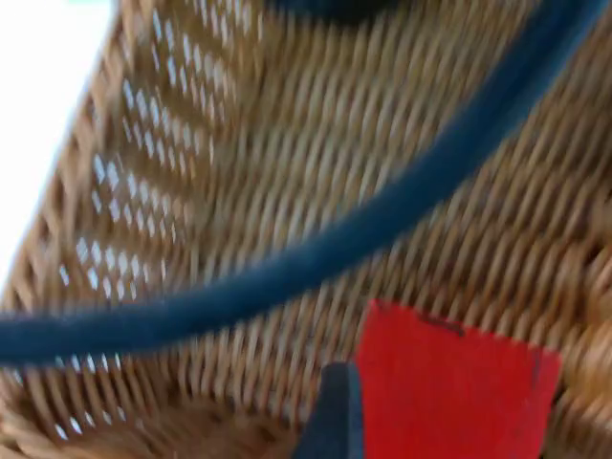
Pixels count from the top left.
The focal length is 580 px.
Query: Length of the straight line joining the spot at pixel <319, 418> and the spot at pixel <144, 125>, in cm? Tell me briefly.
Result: Between the spot at pixel <319, 418> and the spot at pixel <144, 125>, the distance is 12.4 cm.
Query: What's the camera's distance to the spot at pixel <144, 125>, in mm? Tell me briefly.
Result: The depth of the spot at pixel <144, 125> is 184 mm.
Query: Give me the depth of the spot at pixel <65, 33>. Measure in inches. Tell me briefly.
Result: The distance from the camera to the spot at pixel <65, 33> is 9.8 in.
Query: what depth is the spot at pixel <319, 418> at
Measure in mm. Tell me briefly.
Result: The spot at pixel <319, 418> appears at a camera distance of 92 mm.
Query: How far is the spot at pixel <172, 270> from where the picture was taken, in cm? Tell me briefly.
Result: The z-distance from the camera to the spot at pixel <172, 270> is 21.2 cm.
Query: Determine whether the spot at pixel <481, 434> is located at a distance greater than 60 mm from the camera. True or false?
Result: True.
